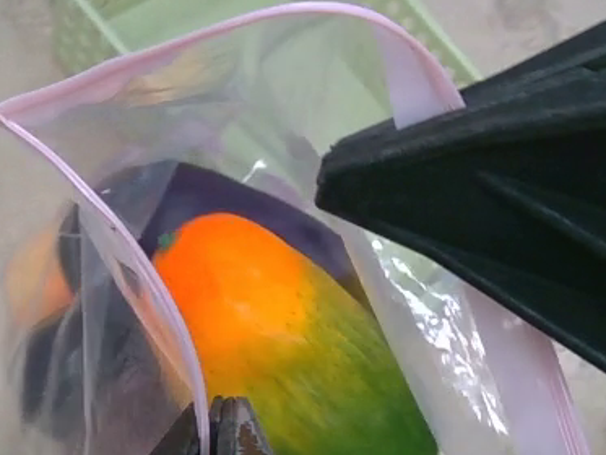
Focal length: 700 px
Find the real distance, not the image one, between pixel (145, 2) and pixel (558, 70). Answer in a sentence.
The straight-line distance between pixel (145, 2) and pixel (558, 70) is 42.5 cm.
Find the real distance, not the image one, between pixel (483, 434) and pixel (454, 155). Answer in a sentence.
The straight-line distance between pixel (483, 434) and pixel (454, 155) is 8.3 cm.
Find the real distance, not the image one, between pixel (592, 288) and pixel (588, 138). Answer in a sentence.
The straight-line distance between pixel (592, 288) and pixel (588, 138) is 3.5 cm.
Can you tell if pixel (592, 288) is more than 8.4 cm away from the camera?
yes
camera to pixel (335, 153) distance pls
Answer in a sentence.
Pixel (335, 153) is at a depth of 15.2 cm.
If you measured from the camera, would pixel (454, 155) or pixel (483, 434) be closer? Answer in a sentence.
In this photo, of pixel (454, 155) and pixel (483, 434), the one closer to the camera is pixel (454, 155).
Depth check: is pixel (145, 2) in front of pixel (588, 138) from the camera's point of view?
no
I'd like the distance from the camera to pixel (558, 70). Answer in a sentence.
The camera sees pixel (558, 70) at a depth of 12.8 cm.
